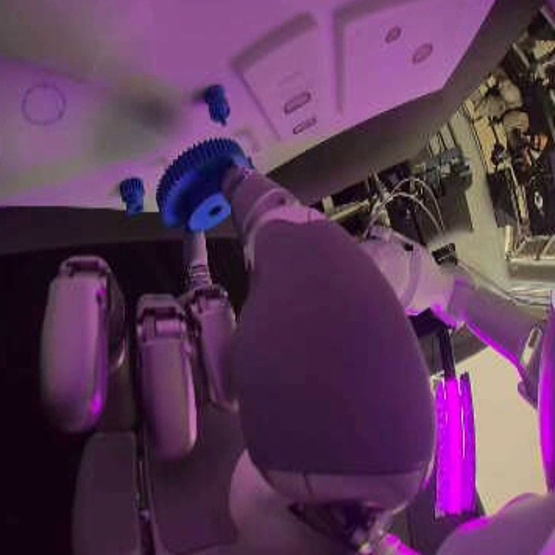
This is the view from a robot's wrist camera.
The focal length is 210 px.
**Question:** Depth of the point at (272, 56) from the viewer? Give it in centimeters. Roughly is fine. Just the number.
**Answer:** 10

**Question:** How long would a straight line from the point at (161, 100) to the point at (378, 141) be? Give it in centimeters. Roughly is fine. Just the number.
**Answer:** 34

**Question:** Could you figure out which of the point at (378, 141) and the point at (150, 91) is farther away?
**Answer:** point at (378, 141)

